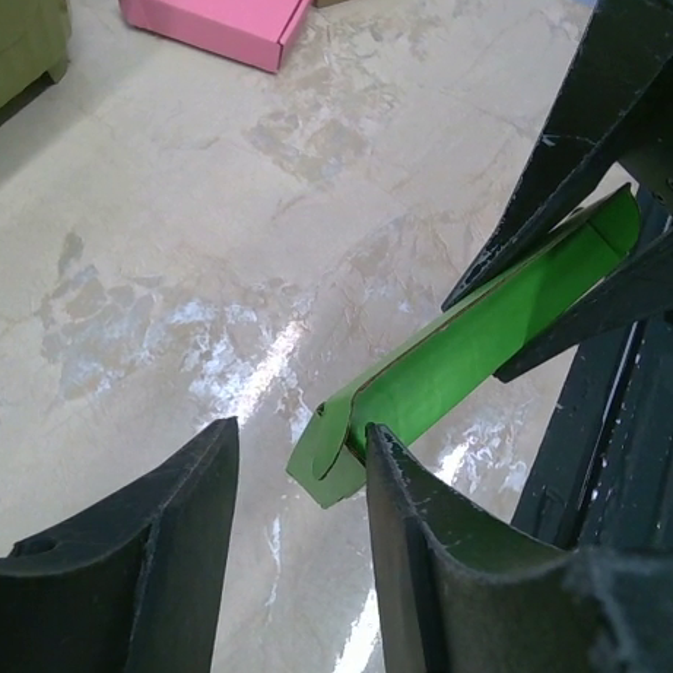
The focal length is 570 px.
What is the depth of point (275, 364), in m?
0.363
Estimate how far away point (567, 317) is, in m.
0.169
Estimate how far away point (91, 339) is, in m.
0.348
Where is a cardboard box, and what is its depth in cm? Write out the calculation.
Location: (250, 24)
Edges: (142, 27), (298, 27)
Size in the image = 298 - 142 = 156 px
True size ≈ 12.8 cm
Distance from the camera = focal length · true size / size in the image = 570 · 12.8 / 156 = 46.8 cm
